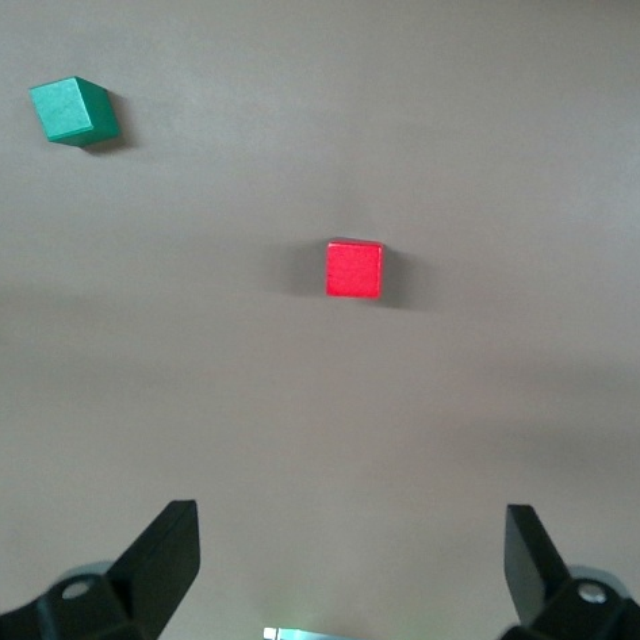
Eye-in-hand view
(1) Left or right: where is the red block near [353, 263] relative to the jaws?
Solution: left
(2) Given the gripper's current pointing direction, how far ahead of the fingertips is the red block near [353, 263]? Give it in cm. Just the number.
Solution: 35.7
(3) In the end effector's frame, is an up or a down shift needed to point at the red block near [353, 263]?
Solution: up
